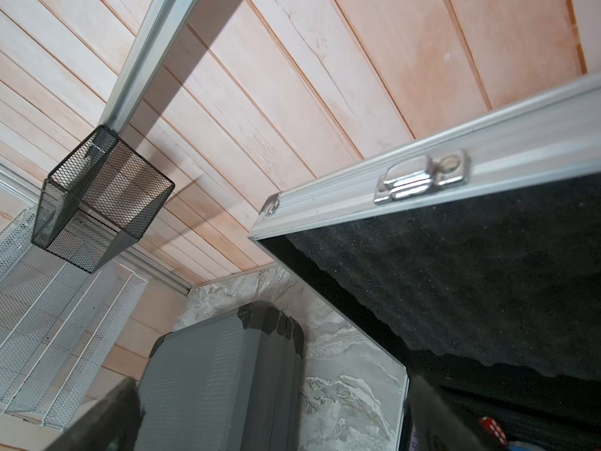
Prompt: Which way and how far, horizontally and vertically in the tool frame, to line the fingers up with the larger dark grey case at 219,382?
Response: Left by 7.4 cm / down by 22.6 cm.

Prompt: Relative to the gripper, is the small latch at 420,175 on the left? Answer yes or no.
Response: No.

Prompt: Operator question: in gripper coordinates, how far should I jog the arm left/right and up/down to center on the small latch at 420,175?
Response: Right by 5.9 cm / up by 5.6 cm.

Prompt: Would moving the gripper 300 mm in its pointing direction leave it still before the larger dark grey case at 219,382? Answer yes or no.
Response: No.

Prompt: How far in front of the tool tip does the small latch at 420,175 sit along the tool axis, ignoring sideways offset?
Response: 5.3 cm.

